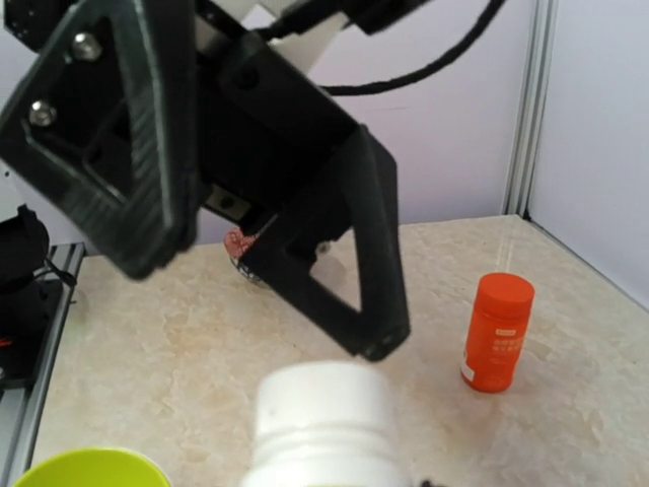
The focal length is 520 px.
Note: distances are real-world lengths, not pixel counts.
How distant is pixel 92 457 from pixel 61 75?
288 mm

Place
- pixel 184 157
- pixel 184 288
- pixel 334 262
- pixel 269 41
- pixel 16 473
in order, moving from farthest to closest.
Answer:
pixel 334 262 → pixel 184 288 → pixel 16 473 → pixel 269 41 → pixel 184 157

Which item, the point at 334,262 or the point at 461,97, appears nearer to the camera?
the point at 334,262

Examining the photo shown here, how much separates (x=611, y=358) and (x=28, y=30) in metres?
0.60

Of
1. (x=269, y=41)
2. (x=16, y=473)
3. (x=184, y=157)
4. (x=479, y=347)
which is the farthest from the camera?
(x=479, y=347)

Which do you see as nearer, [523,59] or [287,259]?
[287,259]

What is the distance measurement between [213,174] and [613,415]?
0.46m

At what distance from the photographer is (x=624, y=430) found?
0.42 meters

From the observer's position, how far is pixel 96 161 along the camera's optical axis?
0.14m

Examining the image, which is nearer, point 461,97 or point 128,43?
point 128,43

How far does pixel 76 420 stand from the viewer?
43.0 cm

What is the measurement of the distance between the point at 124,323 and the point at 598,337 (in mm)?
549

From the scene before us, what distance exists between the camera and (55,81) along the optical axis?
0.386 ft

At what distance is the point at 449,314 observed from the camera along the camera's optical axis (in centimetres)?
59.8

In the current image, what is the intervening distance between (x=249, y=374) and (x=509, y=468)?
0.26 meters

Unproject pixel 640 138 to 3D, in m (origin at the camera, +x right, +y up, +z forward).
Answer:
(0.436, 0.143, 0.627)

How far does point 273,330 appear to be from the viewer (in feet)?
1.85

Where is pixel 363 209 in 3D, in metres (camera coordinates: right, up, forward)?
(0.014, 0.011, 0.162)

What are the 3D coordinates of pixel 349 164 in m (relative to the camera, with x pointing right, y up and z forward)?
(0.010, 0.027, 0.174)

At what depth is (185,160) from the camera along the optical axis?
0.09m

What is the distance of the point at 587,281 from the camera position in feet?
2.19

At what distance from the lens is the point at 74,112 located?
0.12 m

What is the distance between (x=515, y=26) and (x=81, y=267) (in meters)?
0.76
